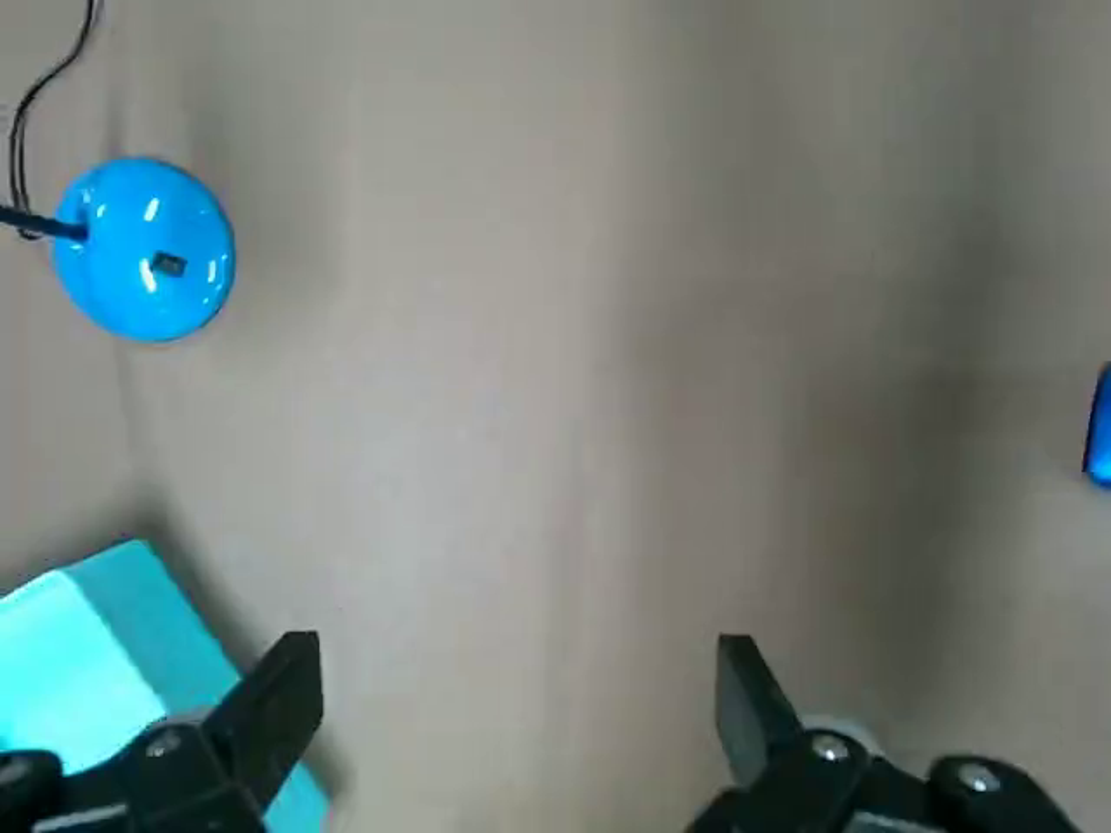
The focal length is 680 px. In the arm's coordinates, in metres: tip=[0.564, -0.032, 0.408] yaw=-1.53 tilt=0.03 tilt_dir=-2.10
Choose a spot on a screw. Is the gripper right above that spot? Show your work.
Screw: at (974, 776)
Going straight down, the gripper lands at: (545, 417)
Error right in the picture ≈ 0.064 m
Error up in the picture ≈ 0.013 m, after correcting for the viewing angle (in raw pixels, the point is below the landing spot)
Picture right, in the arm's axes = (cos(yaw), sin(yaw)) = (cos(-1.53), sin(-1.53)) = (0.041, -0.999)
Picture up, in the arm's axes = (-sin(yaw), cos(yaw)) = (0.999, 0.041)
Move = error right × picture right + error up × picture up = 0.064 × (0.041, -0.999) + 0.013 × (0.999, 0.041) = (0.016, -0.063) m
New position = tip + move = (0.564, -0.032) + (0.016, -0.063) = (0.580, -0.095) m
Distance to move = √(0.016² + (-0.063)²) = 0.065 m
Lined up (within 0.02 m)? 0.065 ≥ 0.02, so no
